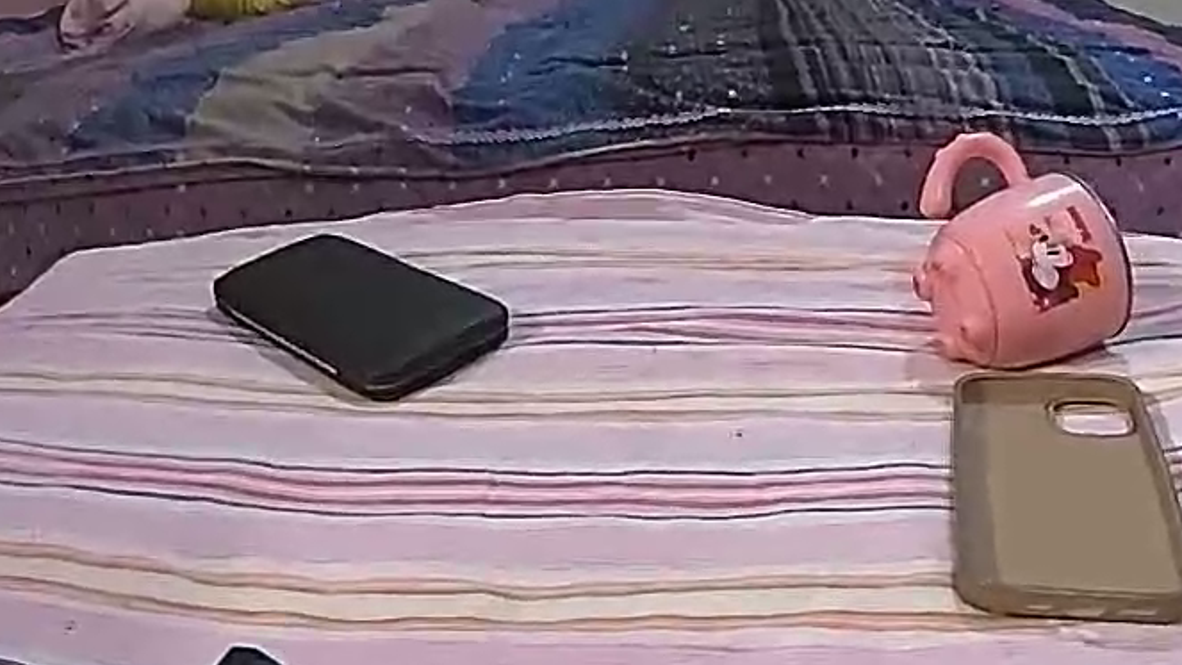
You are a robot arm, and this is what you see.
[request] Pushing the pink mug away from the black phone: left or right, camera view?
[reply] right
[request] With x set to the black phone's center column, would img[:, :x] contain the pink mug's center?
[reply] no
